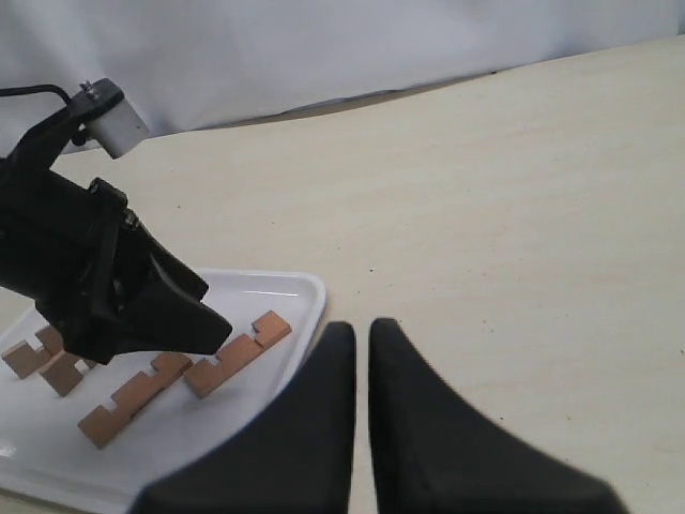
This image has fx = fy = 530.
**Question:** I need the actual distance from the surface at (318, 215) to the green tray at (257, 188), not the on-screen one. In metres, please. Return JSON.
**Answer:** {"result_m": null}

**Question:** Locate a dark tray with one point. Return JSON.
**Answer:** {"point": null}

